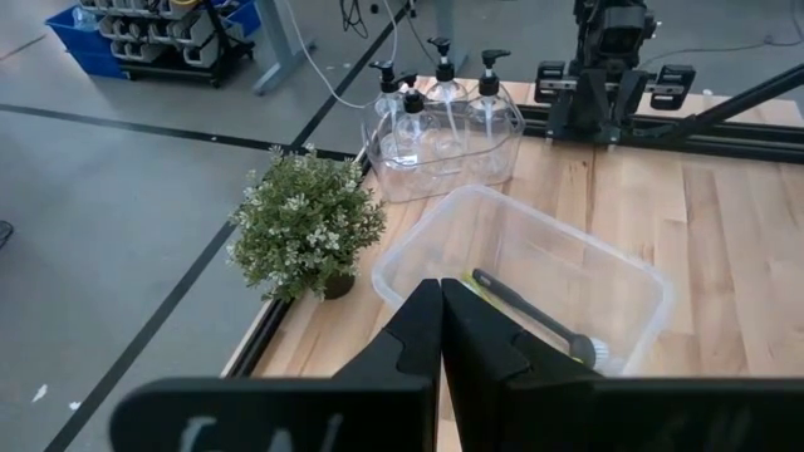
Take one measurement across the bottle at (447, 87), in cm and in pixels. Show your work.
True size ~ 18.1 cm
Edge pixels: (447, 39), (447, 157)
Size in the image = 157 - 39 = 118 px
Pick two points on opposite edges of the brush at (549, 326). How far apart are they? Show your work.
True size ~ 18.3 cm
Edge pixels: (479, 285), (607, 361)
Size in the image = sqrt((607 - 479)**2 + (361 - 285)**2) = 149 px
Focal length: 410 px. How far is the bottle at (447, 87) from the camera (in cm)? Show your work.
Distance from the camera = focal length * true size / size in the image = 410 * 18.1 / 118 = 62.9 cm
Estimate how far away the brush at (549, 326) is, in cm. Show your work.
Distance from the camera = focal length * true size / size in the image = 410 * 18.3 / 149 = 50.4 cm
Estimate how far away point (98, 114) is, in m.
2.85
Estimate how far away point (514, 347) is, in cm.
6.8
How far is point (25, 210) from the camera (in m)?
2.25
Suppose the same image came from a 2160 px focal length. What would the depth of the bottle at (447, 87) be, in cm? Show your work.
Distance from the camera = focal length * true size / size in the image = 2160 * 18.1 / 118 = 331.3 cm
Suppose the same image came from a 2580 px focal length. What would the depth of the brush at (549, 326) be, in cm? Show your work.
Distance from the camera = focal length * true size / size in the image = 2580 * 18.3 / 149 = 316.9 cm
